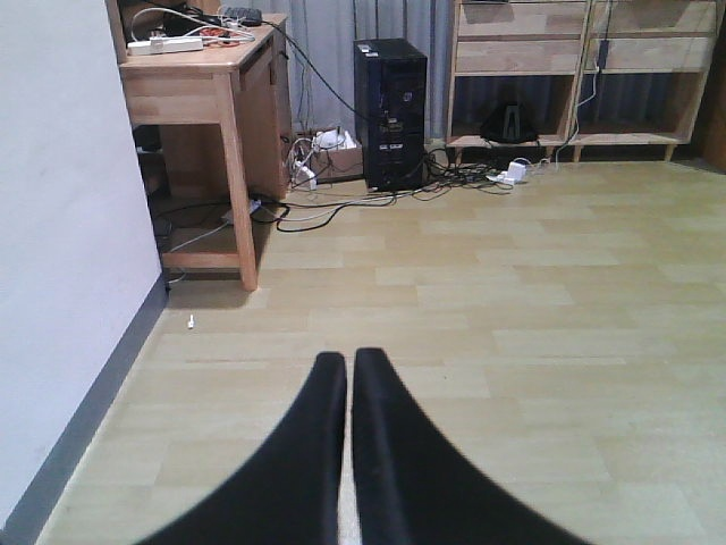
Input: Is point 208,384 nearer than 300 centimetres to the camera or not? Return a boolean.
Output: true
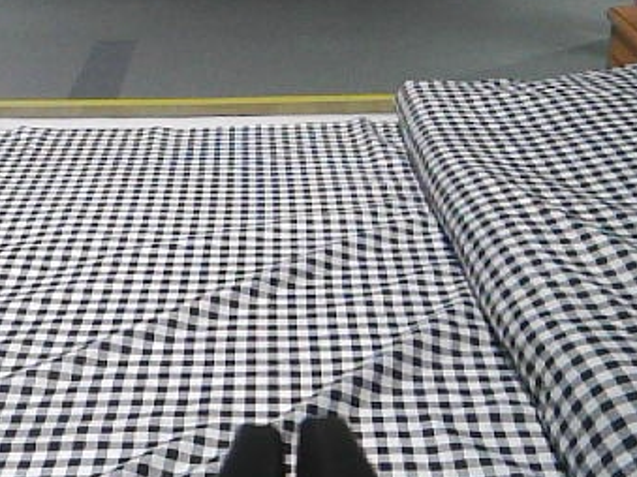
Input: Is point 46,308 nearer than 42 centimetres to the camera or not? Return a boolean.
Output: false
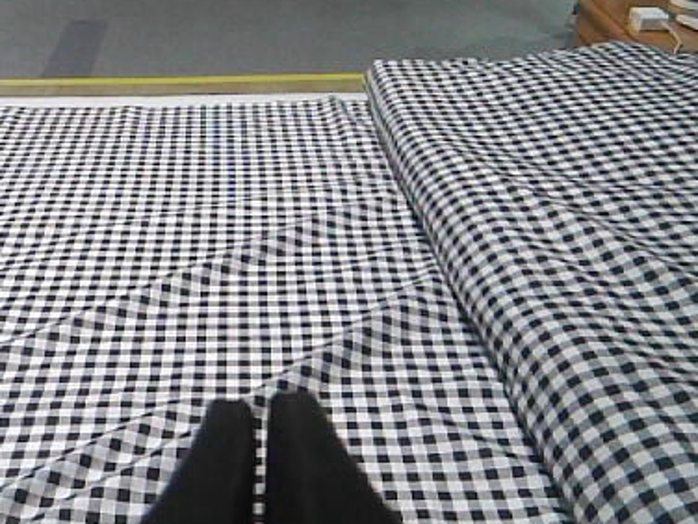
Input: Is point 429,463 nearer than 30 centimetres to the camera or not? Return a boolean.
Output: false
